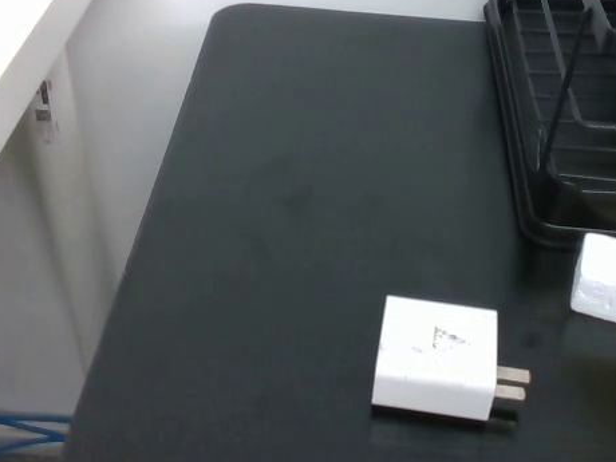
Of the rack and the white charger at column 437, row 368, the lower depth value goes to the white charger.
Width-wise, the white charger at column 437, row 368 comes in at 7.0 cm.
Going straight from the rack at column 595, row 162 to the white charger at column 437, row 368 covers 22.4 cm.
